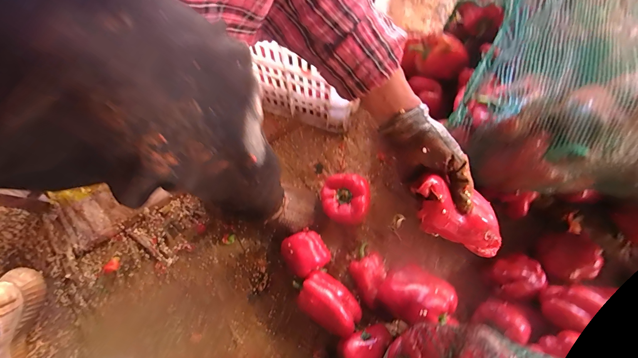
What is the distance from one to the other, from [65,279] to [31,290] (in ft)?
0.186

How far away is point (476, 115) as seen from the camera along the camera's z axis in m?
0.483

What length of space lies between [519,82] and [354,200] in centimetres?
32.0

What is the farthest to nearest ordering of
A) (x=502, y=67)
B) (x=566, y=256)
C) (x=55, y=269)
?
(x=55, y=269) → (x=566, y=256) → (x=502, y=67)

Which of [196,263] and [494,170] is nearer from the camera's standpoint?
[494,170]

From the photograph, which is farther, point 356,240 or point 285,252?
point 356,240

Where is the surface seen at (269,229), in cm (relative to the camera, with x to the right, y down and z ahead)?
(-10.2, 10.5, 61.6)

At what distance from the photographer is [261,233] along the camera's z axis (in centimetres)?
61.9

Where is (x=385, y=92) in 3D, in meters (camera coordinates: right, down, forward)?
(0.073, -0.095, 0.329)

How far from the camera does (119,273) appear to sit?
60.7 cm

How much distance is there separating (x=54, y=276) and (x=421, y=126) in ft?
2.392

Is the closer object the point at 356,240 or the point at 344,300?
the point at 344,300

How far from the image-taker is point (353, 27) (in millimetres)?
301

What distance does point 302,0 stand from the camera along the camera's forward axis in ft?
0.958

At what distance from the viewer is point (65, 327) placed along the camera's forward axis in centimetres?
58.3

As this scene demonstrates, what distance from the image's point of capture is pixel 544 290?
52.0cm

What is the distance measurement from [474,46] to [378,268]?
52.9 centimetres

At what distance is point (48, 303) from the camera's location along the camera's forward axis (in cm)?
58.4

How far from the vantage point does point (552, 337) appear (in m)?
0.489

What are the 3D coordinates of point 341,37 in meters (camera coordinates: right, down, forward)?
(0.023, -0.146, 0.308)

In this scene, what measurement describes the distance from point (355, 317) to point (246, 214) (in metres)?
0.266

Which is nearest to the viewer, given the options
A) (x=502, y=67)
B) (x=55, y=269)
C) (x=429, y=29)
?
(x=502, y=67)

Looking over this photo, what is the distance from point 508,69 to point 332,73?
0.318 metres
